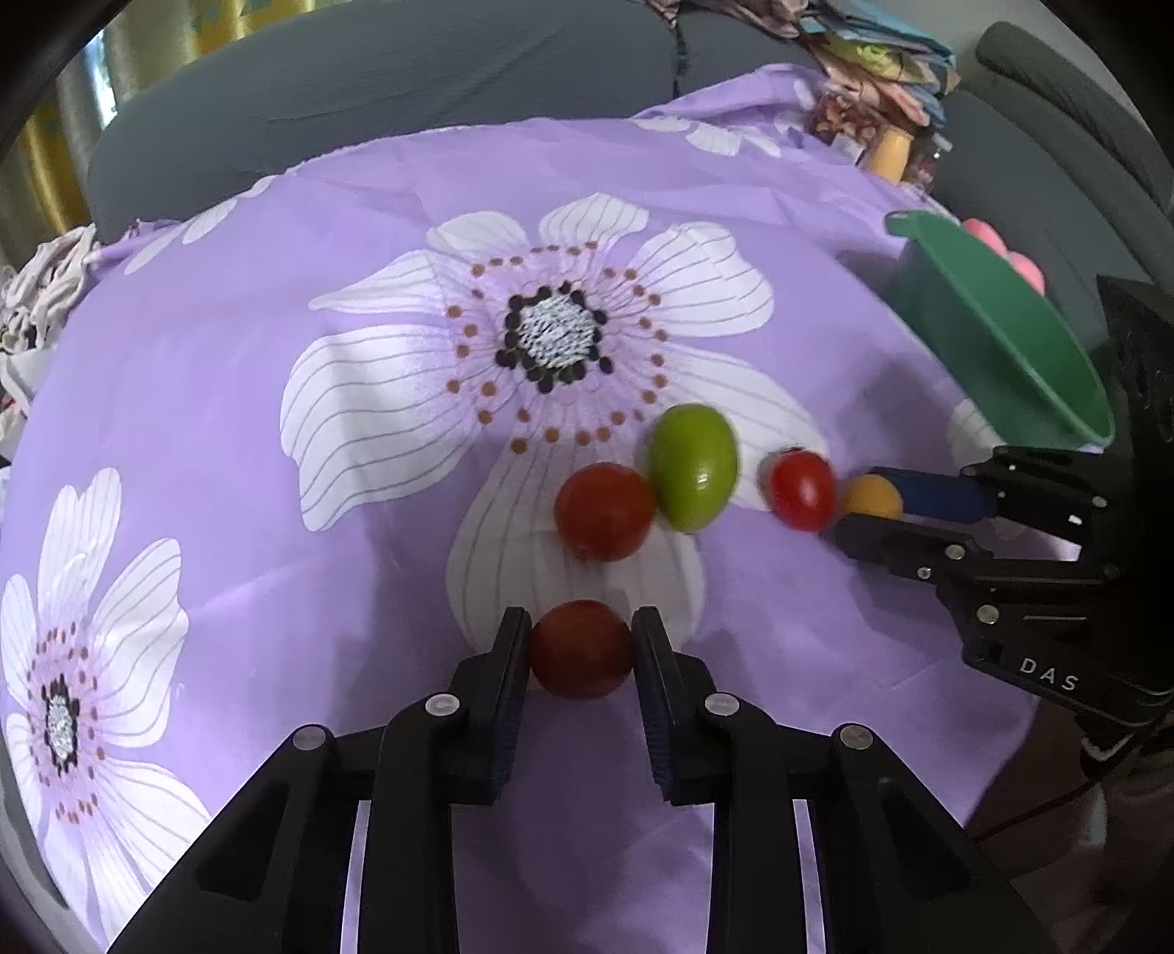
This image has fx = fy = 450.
[request] Measure longest side of the green fruit at (695, 445).
[reply] approx. 0.043 m
[request] Would you say the green fruit at (695, 445) is wider than 0.01 m?
[reply] yes
[request] I need the width of the dark red tomato at (605, 508).
[reply] approx. 0.031 m
[request] What depth would a depth sensor at the camera report for the green fruit at (695, 445)?
[reply] approx. 0.142 m
[request] depth of the smaller red tomato at (800, 475)
[reply] approx. 0.151 m
[request] Compute the depth of the purple flowered cloth at (315, 412) in camera coordinates.
[reply] approx. 0.133 m
